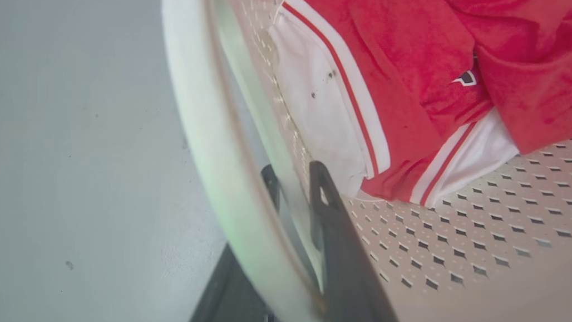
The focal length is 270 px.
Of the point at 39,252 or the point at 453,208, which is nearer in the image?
the point at 453,208

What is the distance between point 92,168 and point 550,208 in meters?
0.468

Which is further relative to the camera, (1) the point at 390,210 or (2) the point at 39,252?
(2) the point at 39,252

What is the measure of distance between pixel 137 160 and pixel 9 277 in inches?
9.91

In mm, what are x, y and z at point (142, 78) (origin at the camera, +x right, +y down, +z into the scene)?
(-176, -102, 338)

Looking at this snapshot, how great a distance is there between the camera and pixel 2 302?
0.377 metres

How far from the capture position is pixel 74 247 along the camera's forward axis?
0.376m

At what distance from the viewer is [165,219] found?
35.8cm

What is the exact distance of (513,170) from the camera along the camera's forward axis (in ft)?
0.710

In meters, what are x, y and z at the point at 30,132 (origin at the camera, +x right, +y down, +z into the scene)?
(-0.331, -0.036, 0.357)

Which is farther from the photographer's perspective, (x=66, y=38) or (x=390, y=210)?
(x=66, y=38)

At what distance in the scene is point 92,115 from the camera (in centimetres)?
35.1

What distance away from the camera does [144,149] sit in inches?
13.79

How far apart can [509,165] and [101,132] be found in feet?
1.479

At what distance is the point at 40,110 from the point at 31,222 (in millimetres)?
151

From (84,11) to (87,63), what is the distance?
2.42 inches

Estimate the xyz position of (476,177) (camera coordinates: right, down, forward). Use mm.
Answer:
(167, 15, 230)

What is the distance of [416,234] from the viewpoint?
0.650 feet

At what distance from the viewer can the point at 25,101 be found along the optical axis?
0.351 metres

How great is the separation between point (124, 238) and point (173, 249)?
6.9 centimetres

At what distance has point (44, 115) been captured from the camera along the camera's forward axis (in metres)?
0.353
